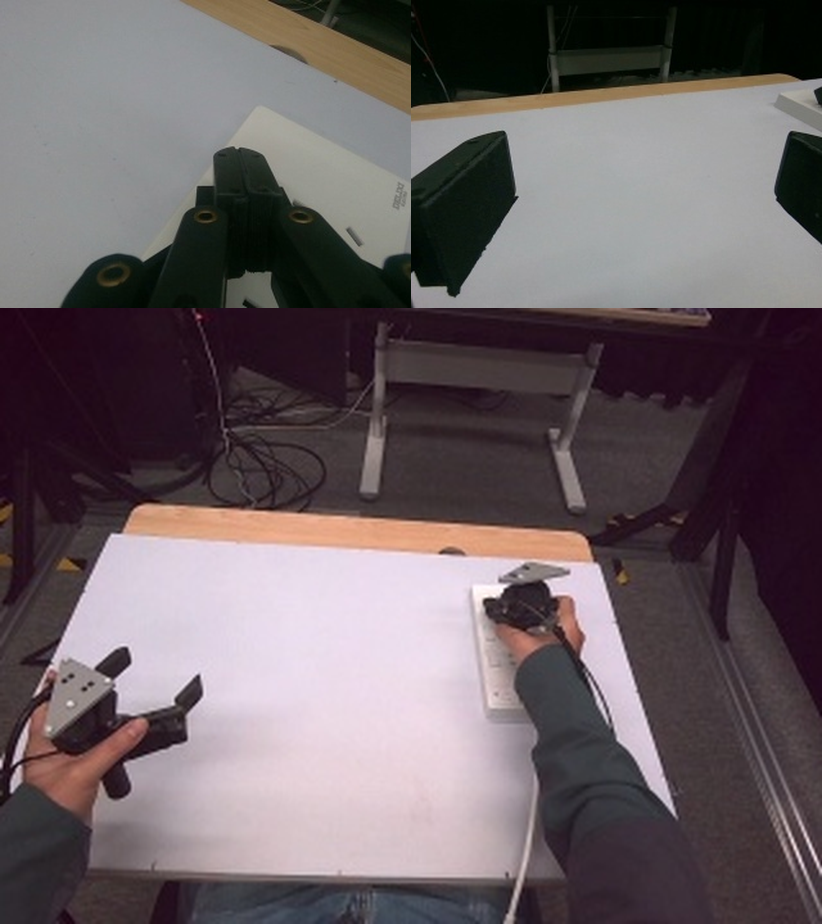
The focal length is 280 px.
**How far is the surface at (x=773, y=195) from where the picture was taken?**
27.6 centimetres

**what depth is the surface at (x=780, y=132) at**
38.9 centimetres

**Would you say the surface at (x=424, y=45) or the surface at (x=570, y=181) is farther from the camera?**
the surface at (x=424, y=45)

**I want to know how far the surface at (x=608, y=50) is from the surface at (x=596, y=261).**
179.3 centimetres

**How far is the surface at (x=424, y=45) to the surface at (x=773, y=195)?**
186.5 centimetres

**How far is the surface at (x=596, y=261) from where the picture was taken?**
20.7 centimetres

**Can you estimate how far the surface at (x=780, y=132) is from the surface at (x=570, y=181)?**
30.4 centimetres

